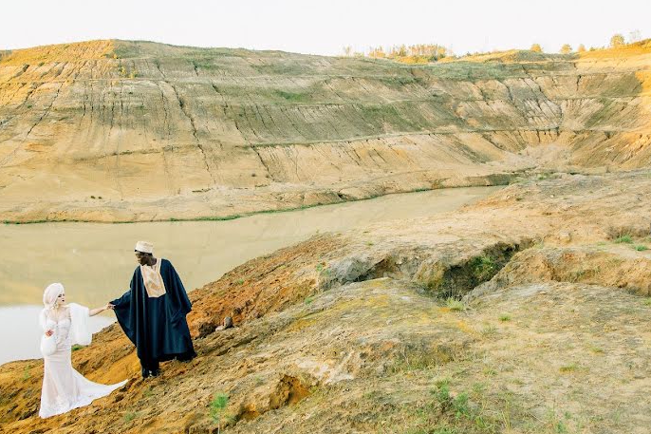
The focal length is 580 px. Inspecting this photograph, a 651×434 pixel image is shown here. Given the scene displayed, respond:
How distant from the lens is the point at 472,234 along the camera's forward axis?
32.4 feet

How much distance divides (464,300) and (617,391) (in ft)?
10.2

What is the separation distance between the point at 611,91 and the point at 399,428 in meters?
36.2

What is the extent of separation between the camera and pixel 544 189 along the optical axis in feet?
49.5

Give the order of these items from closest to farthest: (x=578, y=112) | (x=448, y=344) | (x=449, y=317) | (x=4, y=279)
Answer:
1. (x=448, y=344)
2. (x=449, y=317)
3. (x=4, y=279)
4. (x=578, y=112)

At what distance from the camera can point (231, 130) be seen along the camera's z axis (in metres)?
28.6

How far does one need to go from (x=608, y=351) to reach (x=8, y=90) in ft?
101

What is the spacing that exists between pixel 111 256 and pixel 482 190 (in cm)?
1654

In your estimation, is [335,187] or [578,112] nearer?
[335,187]

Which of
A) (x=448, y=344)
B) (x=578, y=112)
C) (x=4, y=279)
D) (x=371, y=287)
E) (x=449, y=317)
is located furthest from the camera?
(x=578, y=112)

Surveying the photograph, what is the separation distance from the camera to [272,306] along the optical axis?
8104mm

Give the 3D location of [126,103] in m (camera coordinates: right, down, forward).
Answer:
(-9.60, -5.51, 28.42)

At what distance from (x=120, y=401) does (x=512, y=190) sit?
1323 centimetres

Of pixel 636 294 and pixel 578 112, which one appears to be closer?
pixel 636 294

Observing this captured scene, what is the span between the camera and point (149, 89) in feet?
97.6

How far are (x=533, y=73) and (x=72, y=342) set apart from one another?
3820 cm

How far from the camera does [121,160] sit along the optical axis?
25.2m

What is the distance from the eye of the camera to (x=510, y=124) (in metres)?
34.1

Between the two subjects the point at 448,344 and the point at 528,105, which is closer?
the point at 448,344

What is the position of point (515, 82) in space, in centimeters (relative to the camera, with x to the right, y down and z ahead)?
(1252, -887, 3764)

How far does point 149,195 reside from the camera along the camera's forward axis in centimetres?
2339

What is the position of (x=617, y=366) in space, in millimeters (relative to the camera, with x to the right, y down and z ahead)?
(2071, 1057, 4065)

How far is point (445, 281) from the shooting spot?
7.76 meters
